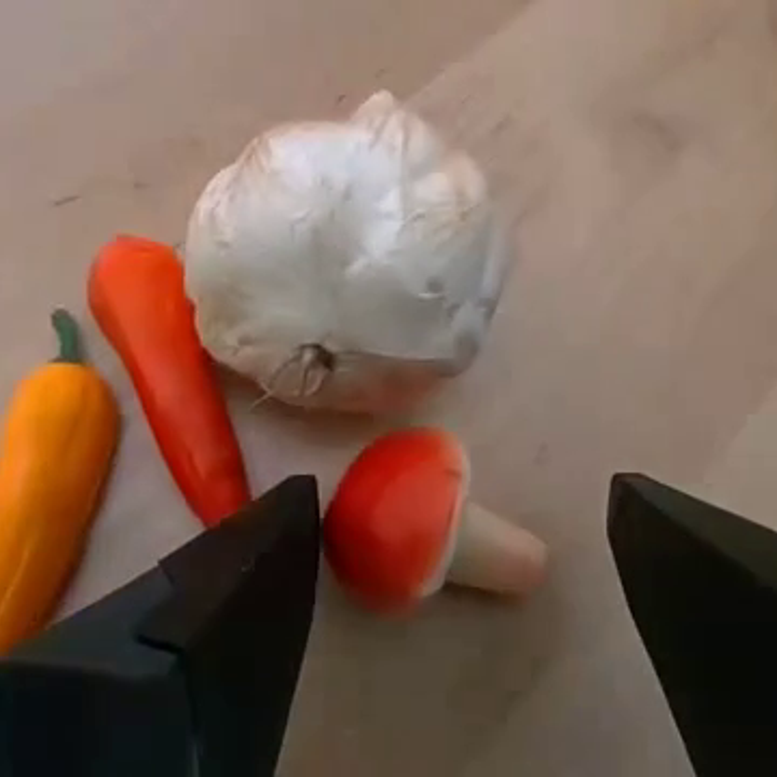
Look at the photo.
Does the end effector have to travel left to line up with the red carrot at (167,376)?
Yes
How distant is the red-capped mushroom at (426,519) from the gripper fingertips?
0.6 inches.
